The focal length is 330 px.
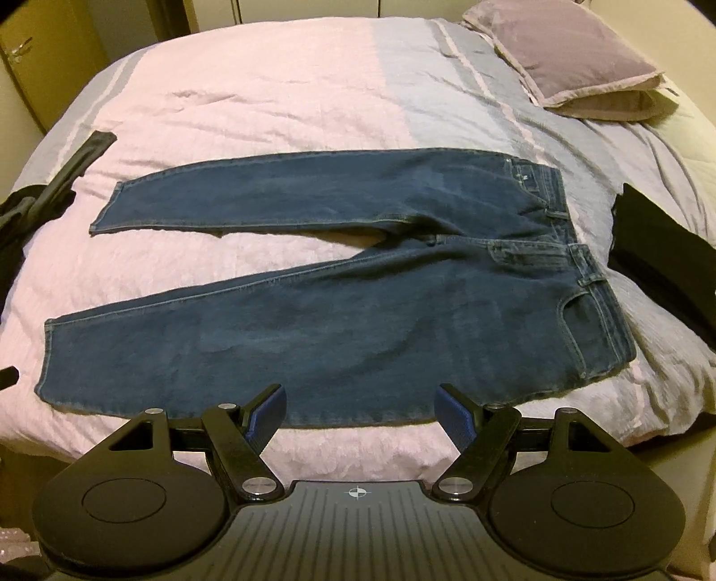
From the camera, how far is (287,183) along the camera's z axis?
540 mm

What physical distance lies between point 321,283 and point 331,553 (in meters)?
0.40

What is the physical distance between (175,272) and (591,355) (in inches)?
24.45

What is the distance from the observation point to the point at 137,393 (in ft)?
1.18

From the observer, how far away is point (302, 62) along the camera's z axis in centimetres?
74.5

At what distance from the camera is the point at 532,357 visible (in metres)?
0.37

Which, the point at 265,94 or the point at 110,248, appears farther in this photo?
the point at 265,94

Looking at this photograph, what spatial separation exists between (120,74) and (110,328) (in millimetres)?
1087

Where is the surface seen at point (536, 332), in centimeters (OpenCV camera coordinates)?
(24.7, 4.3, 38.4)

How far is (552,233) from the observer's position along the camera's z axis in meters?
0.45

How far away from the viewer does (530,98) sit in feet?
2.21

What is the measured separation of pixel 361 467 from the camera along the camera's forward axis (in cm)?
34.0

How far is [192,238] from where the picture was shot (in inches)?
19.33

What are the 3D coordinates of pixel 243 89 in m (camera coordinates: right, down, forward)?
(-0.273, -0.540, 0.686)

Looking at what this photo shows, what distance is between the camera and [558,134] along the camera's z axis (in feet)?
1.95

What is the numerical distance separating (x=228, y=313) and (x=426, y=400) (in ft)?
0.90

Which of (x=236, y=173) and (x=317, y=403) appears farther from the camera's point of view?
(x=236, y=173)

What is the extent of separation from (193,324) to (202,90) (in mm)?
691

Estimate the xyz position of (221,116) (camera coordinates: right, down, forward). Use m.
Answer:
(-0.299, -0.430, 0.643)

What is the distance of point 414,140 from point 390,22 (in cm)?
78.8

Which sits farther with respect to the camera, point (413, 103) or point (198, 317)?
point (413, 103)
